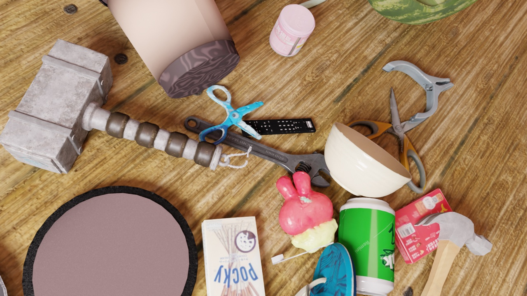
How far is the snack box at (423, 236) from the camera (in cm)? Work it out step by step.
Opposite edges: (395, 242), (451, 210)
True size parallel to the image plane ~ 11.7 cm
Size in pixels = sqrt((451 - 395)**2 + (242 - 210)**2) = 64 px
Focal length ~ 380 px
Depth = focal length * true size / size in pixels = 380 * 11.7 / 64 = 69.5 cm
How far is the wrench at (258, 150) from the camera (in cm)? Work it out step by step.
Opposite edges: (184, 119), (328, 183)
True size parallel to the image plane ~ 26.7 cm
Size in pixels = sqrt((328 - 184)**2 + (183 - 119)**2) = 158 px
Depth = focal length * true size / size in pixels = 380 * 26.7 / 158 = 64.2 cm
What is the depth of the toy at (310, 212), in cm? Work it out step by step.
Opposite edges: (306, 172), (306, 251)
True size parallel to the image plane ~ 12.6 cm
Size in pixels = 251 - 172 = 79 px
Depth = focal length * true size / size in pixels = 380 * 12.6 / 79 = 60.6 cm
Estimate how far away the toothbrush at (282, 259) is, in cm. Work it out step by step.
Opposite edges: (271, 261), (332, 242)
True size parallel to the image plane ~ 8.7 cm
Size in pixels = sqrt((332 - 271)**2 + (261 - 242)**2) = 64 px
Depth = focal length * true size / size in pixels = 380 * 8.7 / 64 = 51.7 cm
